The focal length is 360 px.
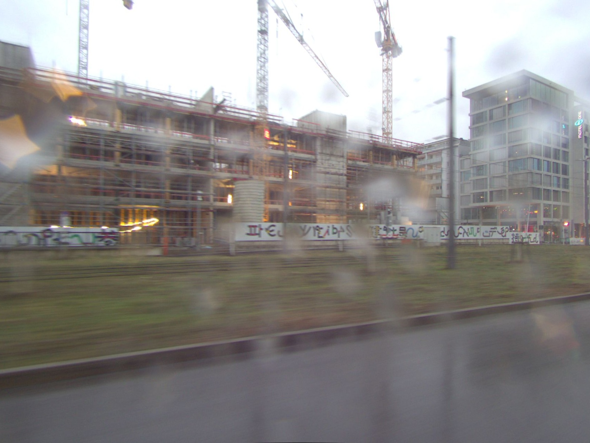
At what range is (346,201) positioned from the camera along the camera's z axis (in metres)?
56.6

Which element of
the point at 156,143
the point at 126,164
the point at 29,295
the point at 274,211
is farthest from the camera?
the point at 274,211

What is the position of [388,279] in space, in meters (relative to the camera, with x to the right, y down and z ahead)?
(2.79, 1.66, 10.81)

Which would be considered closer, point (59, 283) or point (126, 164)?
point (59, 283)

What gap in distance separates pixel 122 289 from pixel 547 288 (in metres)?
10.6

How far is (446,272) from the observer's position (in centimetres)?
1324

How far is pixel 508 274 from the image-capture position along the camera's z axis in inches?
477

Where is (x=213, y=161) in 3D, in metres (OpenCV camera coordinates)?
(-11.75, -8.24, 52.56)

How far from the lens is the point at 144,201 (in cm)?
4250

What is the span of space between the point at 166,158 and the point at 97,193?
9496mm

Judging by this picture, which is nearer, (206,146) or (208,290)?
(208,290)

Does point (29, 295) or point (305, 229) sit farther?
point (305, 229)

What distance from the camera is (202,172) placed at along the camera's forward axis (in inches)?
1813

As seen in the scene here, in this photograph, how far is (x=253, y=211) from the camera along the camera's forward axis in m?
42.7

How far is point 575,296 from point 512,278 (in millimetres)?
3239

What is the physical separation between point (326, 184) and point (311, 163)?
4303 mm

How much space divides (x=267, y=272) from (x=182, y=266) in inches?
194

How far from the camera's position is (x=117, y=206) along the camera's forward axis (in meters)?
39.4

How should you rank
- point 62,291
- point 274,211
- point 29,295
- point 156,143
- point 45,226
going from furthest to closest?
point 274,211
point 156,143
point 45,226
point 62,291
point 29,295

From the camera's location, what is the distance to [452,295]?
25.0 feet

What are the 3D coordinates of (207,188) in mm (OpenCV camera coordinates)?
(-11294, -4053, 47192)

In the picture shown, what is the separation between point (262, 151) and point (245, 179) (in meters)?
5.30

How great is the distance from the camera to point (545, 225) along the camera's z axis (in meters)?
74.0
